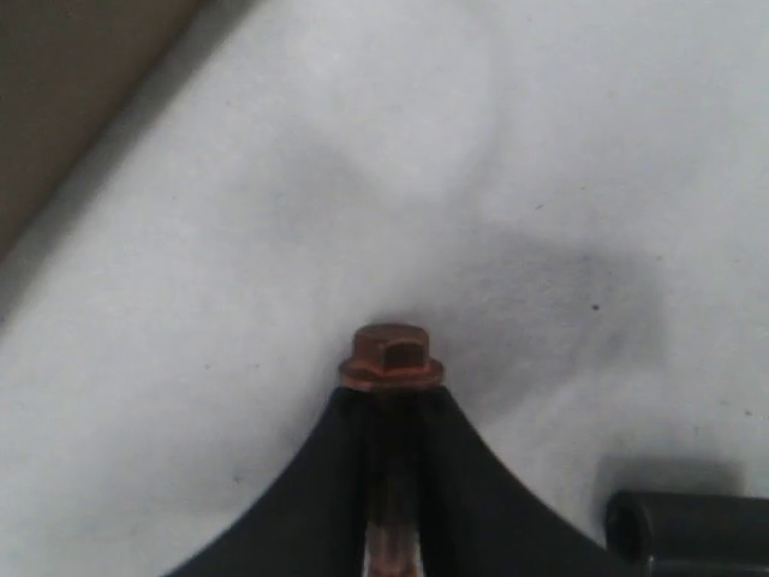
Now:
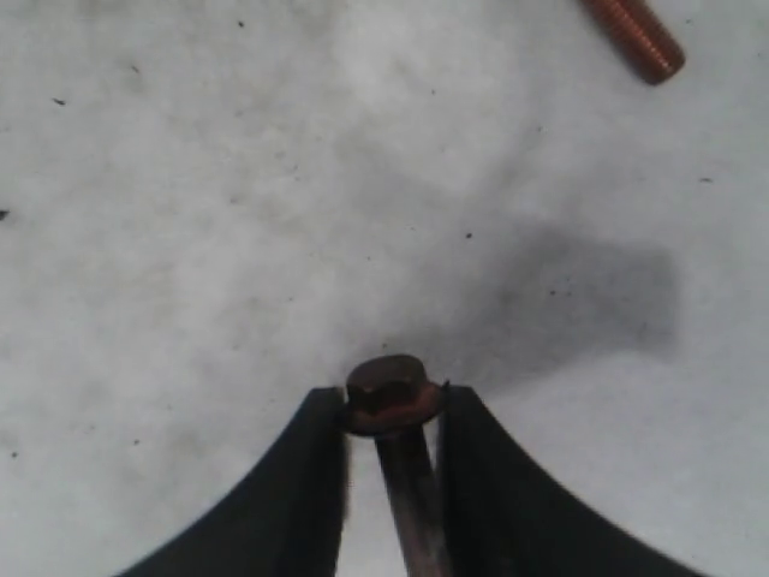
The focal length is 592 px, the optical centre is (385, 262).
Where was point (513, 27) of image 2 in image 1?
out of view
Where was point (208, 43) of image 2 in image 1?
out of view
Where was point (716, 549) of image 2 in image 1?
out of view
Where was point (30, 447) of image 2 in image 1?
out of view
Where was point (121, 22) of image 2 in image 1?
out of view
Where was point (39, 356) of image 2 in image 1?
out of view
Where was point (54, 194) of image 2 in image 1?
out of view
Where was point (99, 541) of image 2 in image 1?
out of view
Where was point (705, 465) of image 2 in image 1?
out of view
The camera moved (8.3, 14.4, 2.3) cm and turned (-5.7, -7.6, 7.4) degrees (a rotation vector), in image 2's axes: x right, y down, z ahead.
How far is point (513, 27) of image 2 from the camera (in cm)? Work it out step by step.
In image 1: out of view, so can't triangulate
Estimated depth ≈ 12.9 cm
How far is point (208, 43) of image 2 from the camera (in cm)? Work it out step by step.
In image 1: out of view, so can't triangulate
Estimated depth ≈ 12.9 cm
